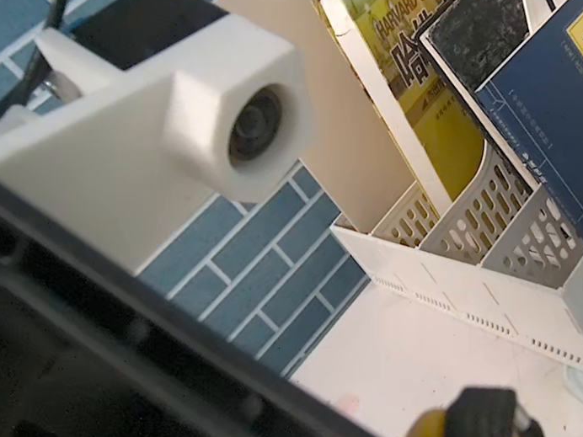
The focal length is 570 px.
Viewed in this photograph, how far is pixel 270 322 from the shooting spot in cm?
68.9

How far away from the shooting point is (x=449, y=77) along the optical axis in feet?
1.44

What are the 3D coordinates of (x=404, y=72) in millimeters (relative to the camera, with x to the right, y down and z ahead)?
(92, -107, 443)

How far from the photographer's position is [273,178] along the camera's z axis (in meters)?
0.11

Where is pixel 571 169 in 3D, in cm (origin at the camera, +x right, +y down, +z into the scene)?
(20.3, -3.3, 37.8)

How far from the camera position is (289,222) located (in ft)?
2.24

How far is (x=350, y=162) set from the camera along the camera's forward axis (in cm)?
54.8

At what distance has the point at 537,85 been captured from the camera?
0.38 metres

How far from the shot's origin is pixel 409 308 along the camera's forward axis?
1.906 ft

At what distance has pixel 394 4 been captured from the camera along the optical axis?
432mm

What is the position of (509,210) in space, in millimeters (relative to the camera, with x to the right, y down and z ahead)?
(203, -7, 497)

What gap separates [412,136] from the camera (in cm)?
45.6

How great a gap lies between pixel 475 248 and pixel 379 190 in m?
0.12
